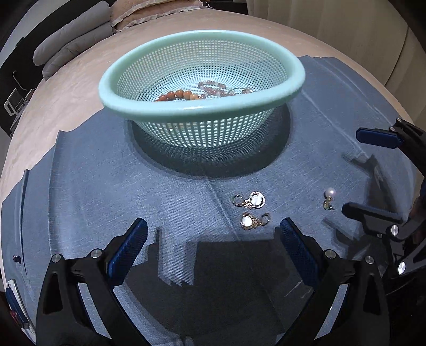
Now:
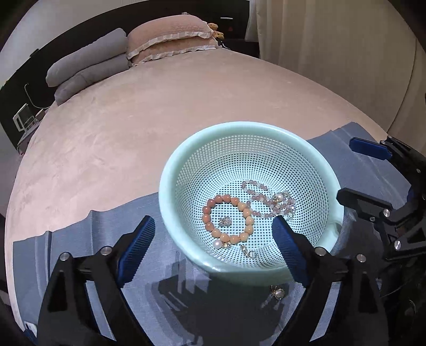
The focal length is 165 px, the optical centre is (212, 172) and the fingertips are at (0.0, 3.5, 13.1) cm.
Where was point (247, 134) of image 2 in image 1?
[202, 40]
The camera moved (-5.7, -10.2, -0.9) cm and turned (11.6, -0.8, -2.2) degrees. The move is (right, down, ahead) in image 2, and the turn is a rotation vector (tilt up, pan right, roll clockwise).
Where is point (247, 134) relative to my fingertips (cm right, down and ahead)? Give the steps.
Same point in image 1: (202, 40)
Lens distortion: too large to triangulate
Depth ≈ 23.1 cm
Right of the camera ≈ 5.1 cm
Down from the camera ≈ -5.5 cm
Offset = (right, down, depth) - fingertips = (5.1, -5.5, 23.1) - (0.0, 3.5, 13.1) = (5.1, -9.0, 10.0) cm
Is that point where the fingertips would close? no
